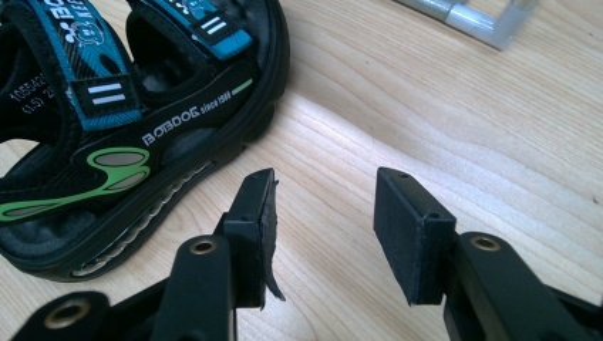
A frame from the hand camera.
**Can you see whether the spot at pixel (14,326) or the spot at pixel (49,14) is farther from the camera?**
I think the spot at pixel (14,326).

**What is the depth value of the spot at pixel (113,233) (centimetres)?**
About 14.5 cm from the camera.

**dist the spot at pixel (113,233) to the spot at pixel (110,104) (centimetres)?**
That's roughly 6.9 cm.

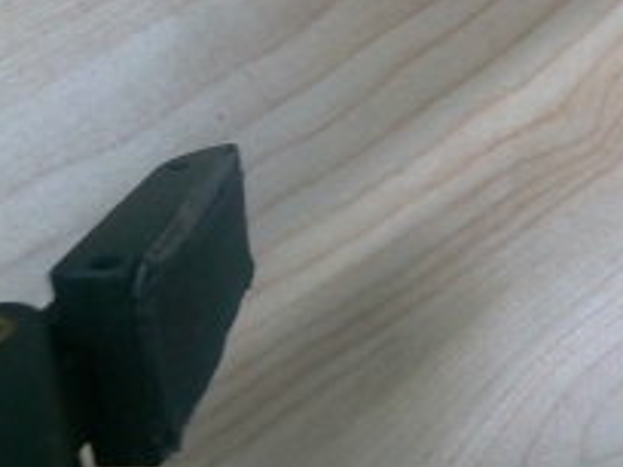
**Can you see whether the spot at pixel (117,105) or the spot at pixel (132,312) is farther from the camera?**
I think the spot at pixel (117,105).

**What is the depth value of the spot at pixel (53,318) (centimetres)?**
About 8.0 cm from the camera.

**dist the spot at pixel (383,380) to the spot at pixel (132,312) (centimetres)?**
That's roughly 7.5 cm.

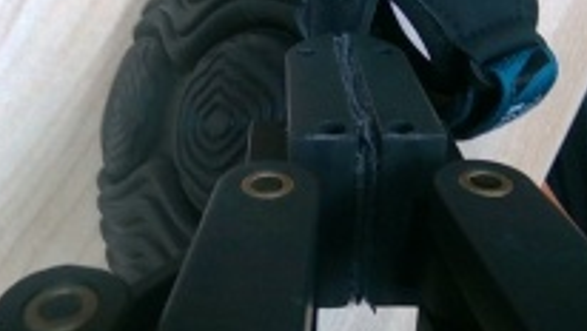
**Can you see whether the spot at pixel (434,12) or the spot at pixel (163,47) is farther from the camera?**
I think the spot at pixel (163,47).

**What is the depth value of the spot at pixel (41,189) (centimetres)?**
About 17.9 cm from the camera.

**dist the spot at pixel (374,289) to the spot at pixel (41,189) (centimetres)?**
That's roughly 11.8 cm.

